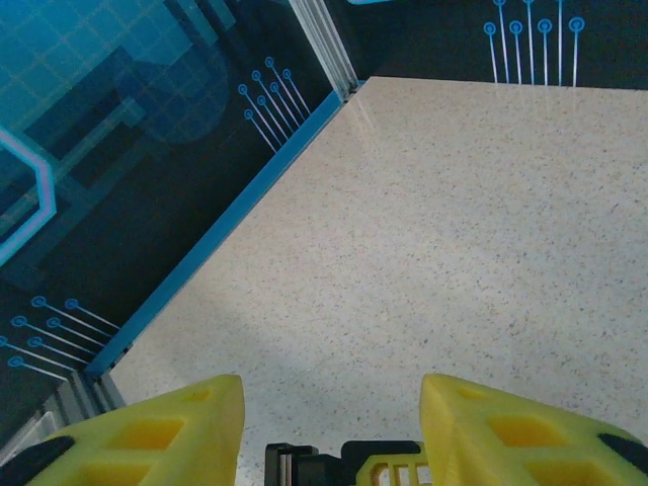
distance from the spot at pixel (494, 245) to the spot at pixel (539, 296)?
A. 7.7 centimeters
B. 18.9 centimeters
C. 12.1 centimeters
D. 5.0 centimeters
A
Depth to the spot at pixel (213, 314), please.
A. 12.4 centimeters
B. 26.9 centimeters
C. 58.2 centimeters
C
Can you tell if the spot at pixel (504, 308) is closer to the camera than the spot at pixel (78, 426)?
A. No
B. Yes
A
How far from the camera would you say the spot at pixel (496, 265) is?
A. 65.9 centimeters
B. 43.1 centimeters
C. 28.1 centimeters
B
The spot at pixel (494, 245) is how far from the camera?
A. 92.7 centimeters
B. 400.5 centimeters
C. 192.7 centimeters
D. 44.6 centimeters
D
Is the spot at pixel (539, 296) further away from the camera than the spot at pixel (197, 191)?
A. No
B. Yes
A
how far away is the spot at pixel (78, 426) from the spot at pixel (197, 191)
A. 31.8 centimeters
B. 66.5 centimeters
B
